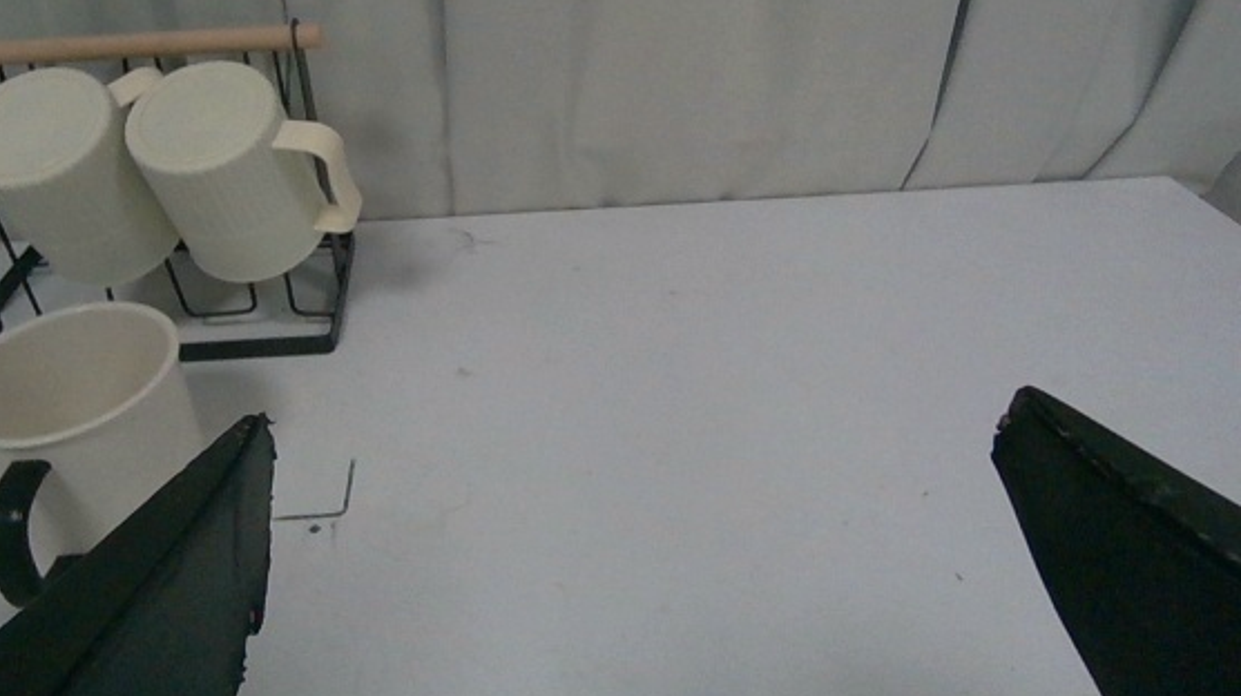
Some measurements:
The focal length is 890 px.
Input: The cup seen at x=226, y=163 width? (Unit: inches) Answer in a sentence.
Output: Edge to edge, the cup seen at x=226, y=163 spans 3.3 inches.
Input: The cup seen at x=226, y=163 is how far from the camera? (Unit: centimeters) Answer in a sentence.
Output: Along the camera's viewing axis, the cup seen at x=226, y=163 is 41.4 centimeters out.
